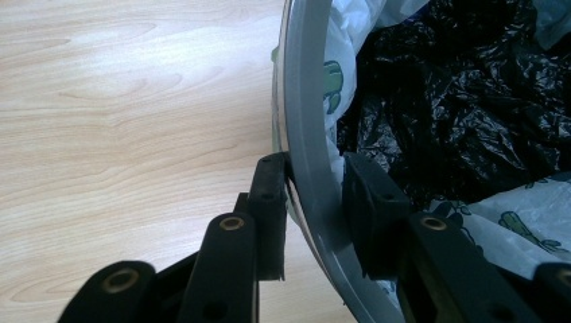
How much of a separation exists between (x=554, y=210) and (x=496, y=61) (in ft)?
0.333

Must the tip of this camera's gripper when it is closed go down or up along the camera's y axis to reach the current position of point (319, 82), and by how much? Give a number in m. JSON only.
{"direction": "up", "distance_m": 0.032}

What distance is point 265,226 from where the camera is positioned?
7.8cm

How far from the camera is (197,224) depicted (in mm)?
361

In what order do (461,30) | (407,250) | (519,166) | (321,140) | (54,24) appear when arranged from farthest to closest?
(54,24) > (461,30) > (519,166) > (321,140) > (407,250)

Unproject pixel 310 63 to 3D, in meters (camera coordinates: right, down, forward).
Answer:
(0.008, -0.030, 0.090)

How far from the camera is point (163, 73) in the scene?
1.140 ft

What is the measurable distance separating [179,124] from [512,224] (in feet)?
1.082

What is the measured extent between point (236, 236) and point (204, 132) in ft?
1.007

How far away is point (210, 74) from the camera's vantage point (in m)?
0.352

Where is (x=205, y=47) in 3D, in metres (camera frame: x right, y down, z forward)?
(-0.097, -0.138, 0.350)

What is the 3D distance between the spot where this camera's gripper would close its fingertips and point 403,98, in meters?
0.146

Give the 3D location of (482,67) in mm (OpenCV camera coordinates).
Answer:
(138, -66, 203)

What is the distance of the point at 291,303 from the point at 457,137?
29.3 centimetres

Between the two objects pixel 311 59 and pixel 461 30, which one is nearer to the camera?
pixel 311 59

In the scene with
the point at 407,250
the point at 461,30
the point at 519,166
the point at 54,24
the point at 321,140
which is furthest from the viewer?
the point at 54,24

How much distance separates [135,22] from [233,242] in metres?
0.371

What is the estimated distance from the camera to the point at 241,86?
1.169 ft

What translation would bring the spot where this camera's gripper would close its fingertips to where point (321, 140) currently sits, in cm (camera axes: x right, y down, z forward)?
(0.2, -1.4, -2.1)

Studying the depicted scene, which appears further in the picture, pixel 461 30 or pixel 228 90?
pixel 228 90

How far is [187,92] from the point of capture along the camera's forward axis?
0.351 meters

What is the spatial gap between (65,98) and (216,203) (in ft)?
0.702

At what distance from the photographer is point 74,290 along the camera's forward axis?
0.352 m

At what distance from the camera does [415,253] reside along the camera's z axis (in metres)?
0.066

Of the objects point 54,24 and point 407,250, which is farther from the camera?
point 54,24

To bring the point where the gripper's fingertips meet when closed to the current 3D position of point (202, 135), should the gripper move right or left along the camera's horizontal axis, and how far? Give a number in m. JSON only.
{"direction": "left", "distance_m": 0.111}

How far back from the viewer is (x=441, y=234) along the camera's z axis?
2.57 inches
